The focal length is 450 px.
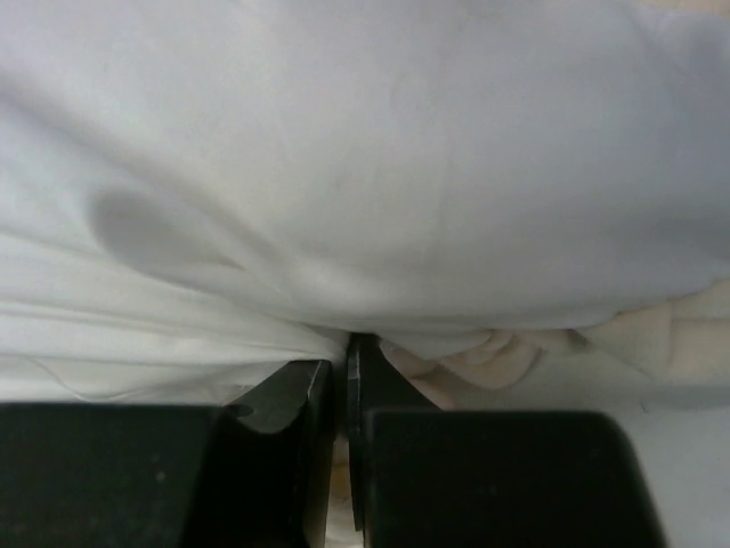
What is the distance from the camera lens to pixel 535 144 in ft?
0.370

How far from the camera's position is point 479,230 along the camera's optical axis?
0.115m

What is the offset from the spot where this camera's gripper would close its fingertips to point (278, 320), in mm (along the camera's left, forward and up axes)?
(18, -23, 5)

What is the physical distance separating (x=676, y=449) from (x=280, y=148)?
0.146 m

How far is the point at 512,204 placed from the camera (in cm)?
11.3

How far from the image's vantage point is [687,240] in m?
0.119

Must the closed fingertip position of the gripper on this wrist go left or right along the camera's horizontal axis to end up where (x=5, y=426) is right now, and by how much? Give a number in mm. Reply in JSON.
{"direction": "left", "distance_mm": 21}

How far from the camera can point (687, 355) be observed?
0.414ft

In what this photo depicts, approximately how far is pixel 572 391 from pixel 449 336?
0.154ft

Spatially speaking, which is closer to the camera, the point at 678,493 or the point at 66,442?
the point at 66,442

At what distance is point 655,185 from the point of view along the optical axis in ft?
0.371

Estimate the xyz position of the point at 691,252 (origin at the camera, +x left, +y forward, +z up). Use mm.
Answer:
(-89, 120, 8)

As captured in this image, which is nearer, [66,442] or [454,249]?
[66,442]

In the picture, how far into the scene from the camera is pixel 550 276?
0.119m

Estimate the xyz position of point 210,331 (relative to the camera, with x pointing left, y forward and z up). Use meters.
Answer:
(0.044, 0.125, -0.014)

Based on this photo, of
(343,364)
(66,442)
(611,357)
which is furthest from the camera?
(611,357)

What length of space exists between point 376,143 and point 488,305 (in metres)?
0.052

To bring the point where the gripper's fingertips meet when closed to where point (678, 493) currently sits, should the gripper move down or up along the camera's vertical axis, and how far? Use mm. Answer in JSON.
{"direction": "down", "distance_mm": 47}

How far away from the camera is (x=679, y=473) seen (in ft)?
0.435

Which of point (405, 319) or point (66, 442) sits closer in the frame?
point (66, 442)

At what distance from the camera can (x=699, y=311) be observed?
0.125 m

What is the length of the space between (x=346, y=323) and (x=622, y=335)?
79 millimetres

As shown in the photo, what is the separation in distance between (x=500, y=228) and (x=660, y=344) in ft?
0.194

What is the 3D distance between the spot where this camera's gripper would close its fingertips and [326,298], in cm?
3.4

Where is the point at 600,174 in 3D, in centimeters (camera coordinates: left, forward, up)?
(-6.0, 11.2, 2.7)

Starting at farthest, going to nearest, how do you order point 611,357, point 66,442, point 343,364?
point 611,357
point 343,364
point 66,442

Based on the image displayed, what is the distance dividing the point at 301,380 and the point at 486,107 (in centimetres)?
8.2
